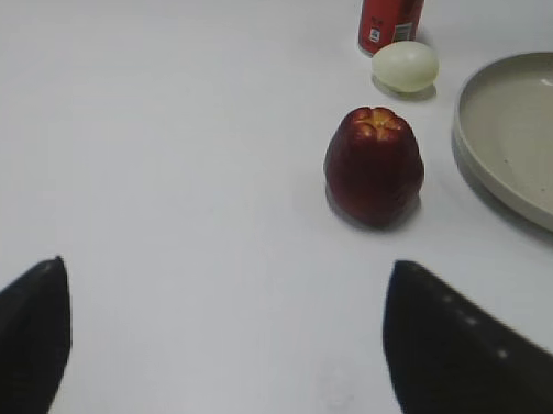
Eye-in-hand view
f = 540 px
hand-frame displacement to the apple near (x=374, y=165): Right: 10.8cm / down: 6.9cm / forward: 25.0cm.
